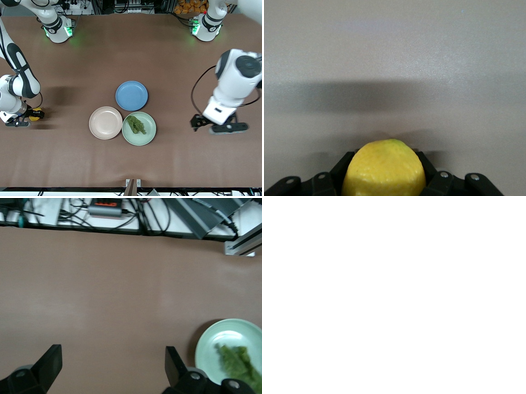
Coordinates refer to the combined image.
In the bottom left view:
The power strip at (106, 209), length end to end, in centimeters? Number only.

9.1

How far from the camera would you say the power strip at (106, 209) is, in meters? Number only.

0.483

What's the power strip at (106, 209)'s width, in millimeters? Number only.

44

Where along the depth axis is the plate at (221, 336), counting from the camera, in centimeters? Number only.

43.7

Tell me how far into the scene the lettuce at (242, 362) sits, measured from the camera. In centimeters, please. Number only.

42.1

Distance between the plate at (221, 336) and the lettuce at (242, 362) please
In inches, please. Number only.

3.0

